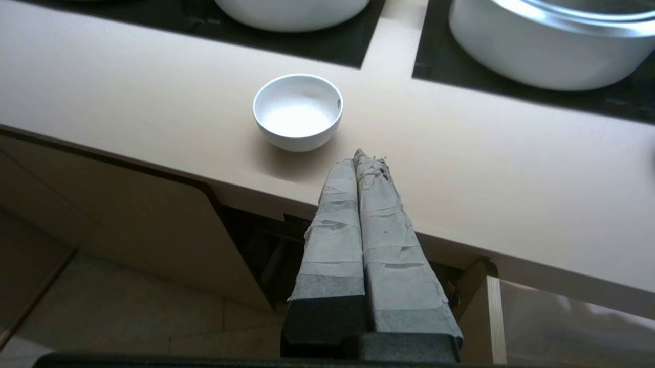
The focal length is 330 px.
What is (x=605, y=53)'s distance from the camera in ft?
1.485

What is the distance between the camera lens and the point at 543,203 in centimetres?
41.7

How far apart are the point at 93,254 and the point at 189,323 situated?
0.474 meters

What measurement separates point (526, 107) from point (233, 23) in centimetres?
52.1

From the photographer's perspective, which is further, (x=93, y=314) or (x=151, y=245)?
(x=93, y=314)

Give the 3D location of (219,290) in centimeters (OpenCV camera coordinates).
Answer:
(-37.5, 35.7, 111.8)

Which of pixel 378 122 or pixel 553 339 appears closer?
pixel 378 122

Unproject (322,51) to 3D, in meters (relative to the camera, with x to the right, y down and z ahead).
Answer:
(-0.013, -0.229, 0.564)

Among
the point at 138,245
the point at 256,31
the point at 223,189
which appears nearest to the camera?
the point at 223,189

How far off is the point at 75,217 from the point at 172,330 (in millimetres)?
562

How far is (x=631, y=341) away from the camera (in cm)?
75.5

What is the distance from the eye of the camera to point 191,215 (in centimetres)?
55.2

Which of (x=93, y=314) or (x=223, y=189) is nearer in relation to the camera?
(x=223, y=189)

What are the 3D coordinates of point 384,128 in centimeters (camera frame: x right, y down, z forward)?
(7.7, -8.2, 47.6)

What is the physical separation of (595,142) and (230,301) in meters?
1.175

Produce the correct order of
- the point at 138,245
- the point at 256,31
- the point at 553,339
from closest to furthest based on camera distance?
1. the point at 256,31
2. the point at 553,339
3. the point at 138,245

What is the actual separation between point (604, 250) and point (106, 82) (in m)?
0.722

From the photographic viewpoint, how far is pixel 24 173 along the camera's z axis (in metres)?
0.625

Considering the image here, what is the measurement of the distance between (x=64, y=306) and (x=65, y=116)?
110.0 centimetres

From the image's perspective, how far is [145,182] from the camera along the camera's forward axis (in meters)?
0.481

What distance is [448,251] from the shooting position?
0.414 m

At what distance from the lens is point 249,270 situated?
2.496ft

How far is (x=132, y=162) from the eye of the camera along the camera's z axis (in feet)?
1.449
